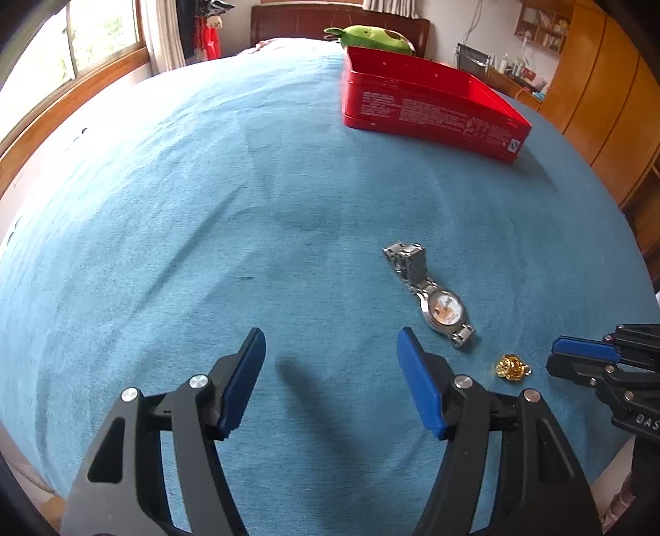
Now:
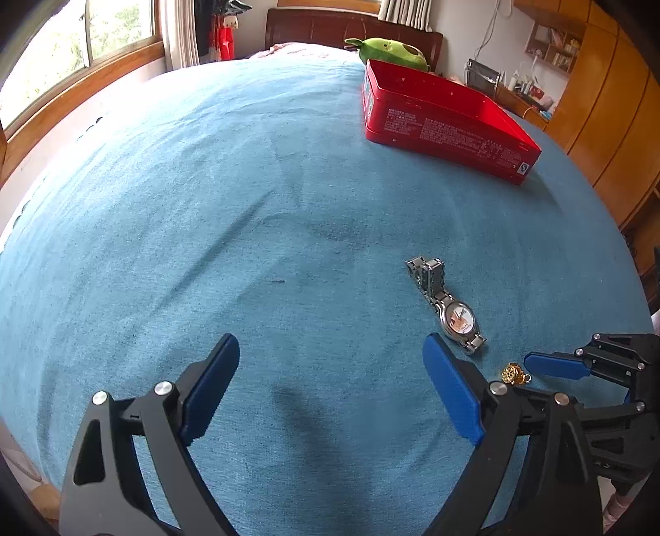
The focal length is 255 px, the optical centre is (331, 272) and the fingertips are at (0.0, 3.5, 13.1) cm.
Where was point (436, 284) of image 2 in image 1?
[417, 272]
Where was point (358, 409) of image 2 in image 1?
[332, 410]
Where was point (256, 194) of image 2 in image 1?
[227, 190]
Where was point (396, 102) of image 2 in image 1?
[371, 84]
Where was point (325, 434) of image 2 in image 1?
[298, 437]
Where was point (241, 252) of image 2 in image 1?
[211, 250]
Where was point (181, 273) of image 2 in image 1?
[155, 275]
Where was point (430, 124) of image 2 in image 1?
[409, 105]
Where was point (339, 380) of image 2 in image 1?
[310, 380]
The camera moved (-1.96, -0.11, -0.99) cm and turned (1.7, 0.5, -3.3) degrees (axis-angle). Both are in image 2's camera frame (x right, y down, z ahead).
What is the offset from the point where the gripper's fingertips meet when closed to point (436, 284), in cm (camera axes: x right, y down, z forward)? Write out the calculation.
Same point in image 1: (417, 272)
Lens distortion: too large to triangulate
Depth ≈ 16.4 cm
Right of the camera ≈ 7.2 cm
Down from the camera ≈ 0.9 cm
Offset = (right, down, depth) − fingertips = (7.2, 0.9, 16.4) − (0.0, 3.5, 13.1) = (7.2, -2.6, 3.3) cm
If I closed now, would that point be between the fingertips? no
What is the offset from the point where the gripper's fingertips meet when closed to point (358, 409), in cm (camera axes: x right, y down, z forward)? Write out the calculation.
Same point in image 1: (332, 410)
Lens distortion: too large to triangulate
Depth ≈ 12.5 cm
Right of the camera ≈ 1.5 cm
Down from the camera ≈ 7.6 cm
Offset = (right, down, depth) − fingertips = (1.5, 7.6, 12.5) − (0.0, 3.5, 13.1) = (1.5, 4.1, -0.6) cm
If I closed now, would that point be between the fingertips? no
